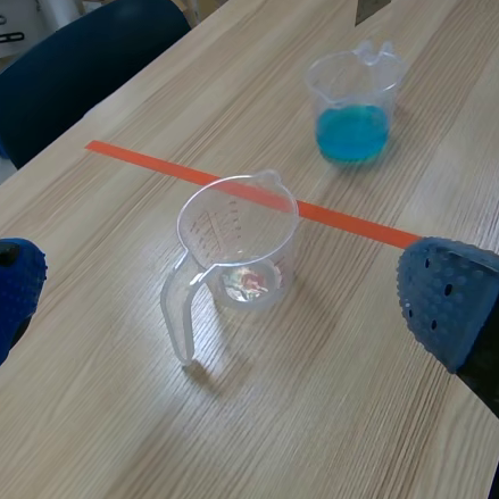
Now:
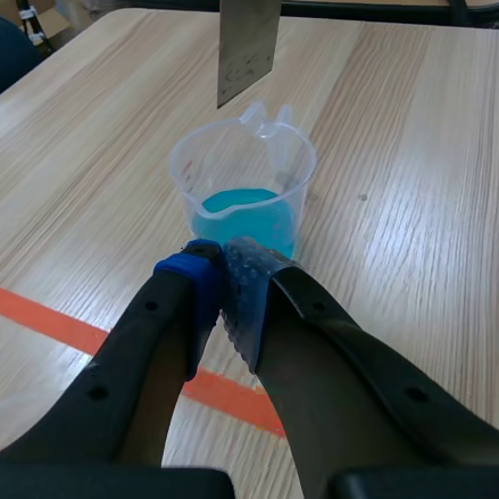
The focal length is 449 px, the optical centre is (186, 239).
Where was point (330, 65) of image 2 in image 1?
[429, 23]
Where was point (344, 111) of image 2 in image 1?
[436, 56]
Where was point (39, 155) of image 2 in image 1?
[198, 90]
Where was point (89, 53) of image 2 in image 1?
[229, 21]
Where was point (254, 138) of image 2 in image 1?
[362, 65]
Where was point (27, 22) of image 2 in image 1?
hidden
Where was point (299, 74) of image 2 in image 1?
[402, 31]
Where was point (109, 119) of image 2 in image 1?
[249, 67]
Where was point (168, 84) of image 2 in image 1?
[294, 41]
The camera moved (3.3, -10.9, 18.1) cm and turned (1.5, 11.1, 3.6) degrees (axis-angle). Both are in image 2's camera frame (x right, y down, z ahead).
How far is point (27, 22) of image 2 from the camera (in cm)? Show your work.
In image 1: hidden, so can't triangulate
Depth by eye ~ 179.9 cm
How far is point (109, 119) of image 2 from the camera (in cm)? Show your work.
In image 1: (249, 67)
Lens distortion: small
Without the rotation = (249, 67) rotated by (-1.5, -11.1, -3.6) degrees = (151, 81)
Parallax in x = 151 - 109 = 42 px
Pixels from centre = 151 - 186 = -35 px
Depth = (focal length * move right - pixels from centre * move ahead) / parallax = (449 * 3.3 - (-35) * 18.1) / 42 = (1481.7 - (-633.5)) / 42 = 2115.2 / 42 = 50.4 cm
